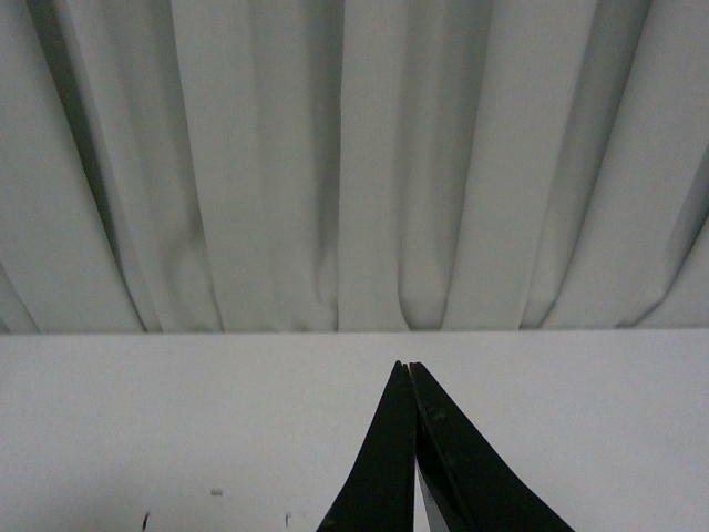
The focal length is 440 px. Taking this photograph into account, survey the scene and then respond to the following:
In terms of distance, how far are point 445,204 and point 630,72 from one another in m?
0.193

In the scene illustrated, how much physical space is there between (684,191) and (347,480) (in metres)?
0.487

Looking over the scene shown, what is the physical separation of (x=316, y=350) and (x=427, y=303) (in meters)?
0.141

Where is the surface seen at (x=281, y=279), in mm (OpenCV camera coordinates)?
(-82, 10, 495)

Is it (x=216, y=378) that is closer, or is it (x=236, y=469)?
(x=236, y=469)

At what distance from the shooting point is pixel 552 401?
17.65 inches

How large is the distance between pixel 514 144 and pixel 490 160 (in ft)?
0.080

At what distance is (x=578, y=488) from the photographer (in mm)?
368

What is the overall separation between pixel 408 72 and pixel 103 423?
17.12 inches

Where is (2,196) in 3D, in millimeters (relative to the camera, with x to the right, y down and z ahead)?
(-350, -74, 434)

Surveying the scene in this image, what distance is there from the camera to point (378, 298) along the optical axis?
50.9cm

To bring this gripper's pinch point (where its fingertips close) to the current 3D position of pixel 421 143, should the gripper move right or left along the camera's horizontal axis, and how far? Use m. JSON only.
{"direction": "right", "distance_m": 0.055}

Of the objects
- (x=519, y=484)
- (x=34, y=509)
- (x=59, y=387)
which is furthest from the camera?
(x=59, y=387)

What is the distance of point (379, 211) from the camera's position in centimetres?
44.0

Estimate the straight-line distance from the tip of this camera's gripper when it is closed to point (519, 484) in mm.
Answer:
42

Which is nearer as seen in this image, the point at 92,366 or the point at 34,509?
the point at 34,509

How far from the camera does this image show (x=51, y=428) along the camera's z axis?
0.421m

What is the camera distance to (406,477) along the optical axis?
67mm

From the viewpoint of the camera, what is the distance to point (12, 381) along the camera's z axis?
472 mm

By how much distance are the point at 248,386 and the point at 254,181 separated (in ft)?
0.701

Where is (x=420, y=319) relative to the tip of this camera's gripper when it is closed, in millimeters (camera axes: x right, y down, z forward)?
(72, 36, 437)

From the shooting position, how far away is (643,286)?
494 mm

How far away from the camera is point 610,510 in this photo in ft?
1.153

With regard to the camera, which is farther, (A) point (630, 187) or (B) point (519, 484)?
(A) point (630, 187)

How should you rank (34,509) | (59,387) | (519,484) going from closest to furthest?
(519,484)
(34,509)
(59,387)

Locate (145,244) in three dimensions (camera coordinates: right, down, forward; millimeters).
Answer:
(-216, -28, 454)

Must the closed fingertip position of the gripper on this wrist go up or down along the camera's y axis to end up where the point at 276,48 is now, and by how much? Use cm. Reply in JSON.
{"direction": "up", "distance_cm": 20.7}
